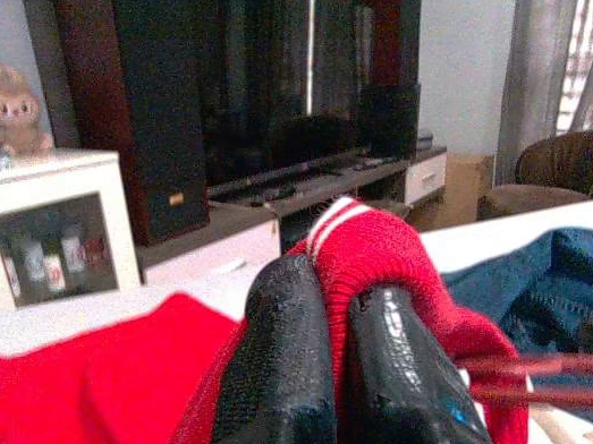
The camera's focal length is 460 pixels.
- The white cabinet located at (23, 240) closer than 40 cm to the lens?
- no
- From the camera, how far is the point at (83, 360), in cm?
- Around 55.4 cm.
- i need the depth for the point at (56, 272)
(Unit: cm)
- Depth: 109.7 cm.
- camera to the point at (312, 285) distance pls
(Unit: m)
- Roughly 0.074 m.
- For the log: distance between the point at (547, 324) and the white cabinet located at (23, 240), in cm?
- They're about 103.2 cm apart.
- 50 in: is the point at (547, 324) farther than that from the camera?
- no
